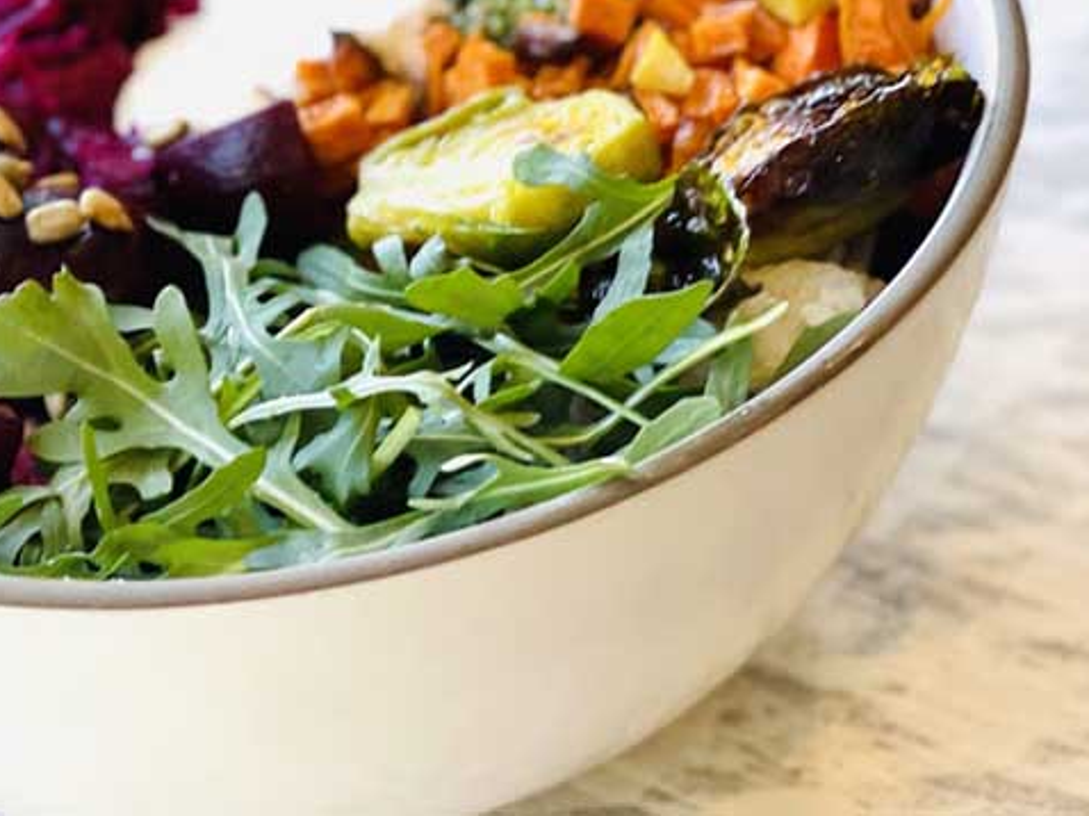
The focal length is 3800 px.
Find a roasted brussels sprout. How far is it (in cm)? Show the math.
Pixel: (841, 151)
Opposite edges: (741, 201), (976, 87)
Apparent span = √((976 - 741)² + (201 - 87)²) = 261 px
Real span ≈ 3.1 cm
Depth = focal length · real span / apparent span = 3800 · 3.1 / 261 = 45.1 cm
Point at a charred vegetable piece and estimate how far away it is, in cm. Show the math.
Pixel: (484, 176)
Opposite edges: (349, 215), (650, 128)
Apparent span = √((650 - 349)² + (215 - 128)²) = 313 px
Real span ≈ 3.9 cm
Depth = focal length · real span / apparent span = 3800 · 3.9 / 313 = 47.3 cm
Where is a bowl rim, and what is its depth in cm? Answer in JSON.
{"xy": [326, 573], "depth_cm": 40.2}
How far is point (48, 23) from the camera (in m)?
0.55
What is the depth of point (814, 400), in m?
0.41
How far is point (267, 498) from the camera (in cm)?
43.0
